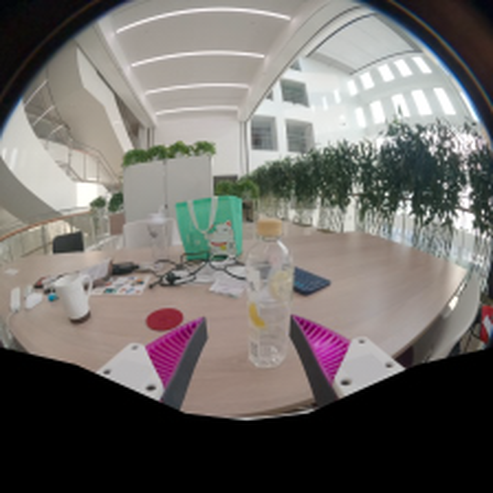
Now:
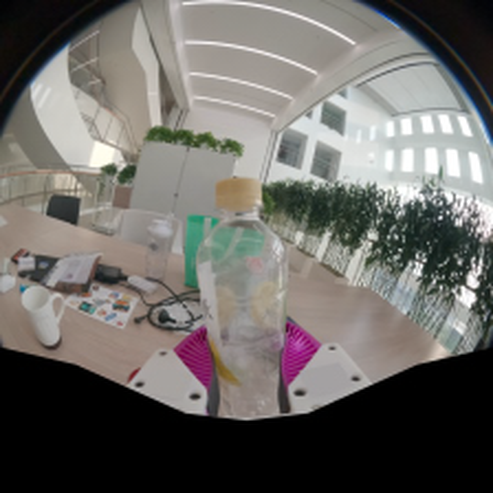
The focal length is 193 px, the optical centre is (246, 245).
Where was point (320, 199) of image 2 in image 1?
[300, 170]
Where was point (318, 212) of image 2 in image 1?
[302, 183]
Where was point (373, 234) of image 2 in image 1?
[357, 187]
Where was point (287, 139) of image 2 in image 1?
[256, 126]
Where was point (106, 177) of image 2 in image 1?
[97, 210]
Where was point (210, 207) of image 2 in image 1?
hidden
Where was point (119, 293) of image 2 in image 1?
[135, 276]
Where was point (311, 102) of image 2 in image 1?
[267, 84]
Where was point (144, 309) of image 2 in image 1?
[156, 279]
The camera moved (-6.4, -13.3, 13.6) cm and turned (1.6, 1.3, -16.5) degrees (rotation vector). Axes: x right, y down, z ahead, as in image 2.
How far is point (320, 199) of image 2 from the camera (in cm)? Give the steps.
Match in image 1: (300, 170)
Lens distortion: too large to triangulate
Estimated depth: about 352.9 cm
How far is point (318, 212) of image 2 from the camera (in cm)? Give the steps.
Match in image 1: (302, 183)
Lens distortion: small
With the camera's turn undone = (302, 183) rotated by (-1.6, -1.3, 16.5) degrees = (311, 207)
Shift in x = 311 - 318 = -7 px, too small to triangulate
Estimated depth: about 362.1 cm
